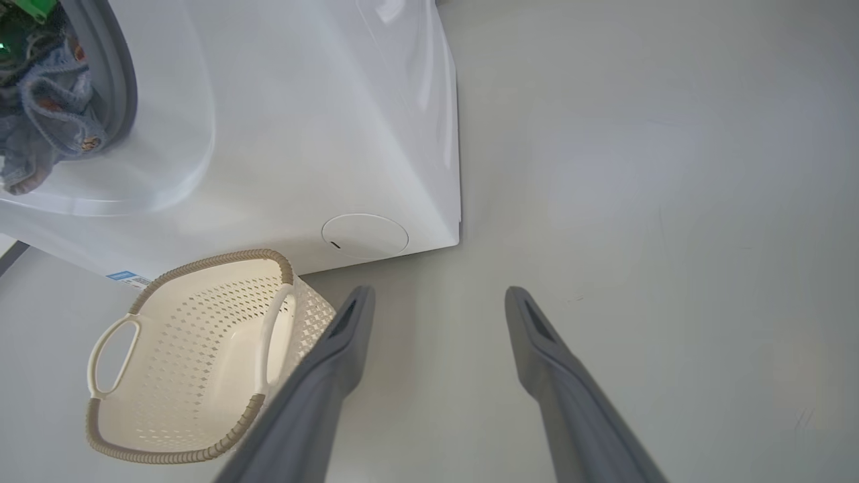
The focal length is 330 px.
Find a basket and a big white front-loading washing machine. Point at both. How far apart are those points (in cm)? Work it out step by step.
Basket: pixel (231, 324), depth ≈ 50.6 cm
Big white front-loading washing machine: pixel (276, 106), depth ≈ 24.2 cm
Offset in the image plane ≈ 30.5 cm
Depth offset = 50.6 − 24.2 = 26.4 cm
Straight-line distance = √(offset in the image plane² + depth offset²) = √(30.5² + 26.4²) = 40.3 cm
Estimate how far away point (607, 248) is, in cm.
35.9
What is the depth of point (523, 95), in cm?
52.1
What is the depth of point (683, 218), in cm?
34.3
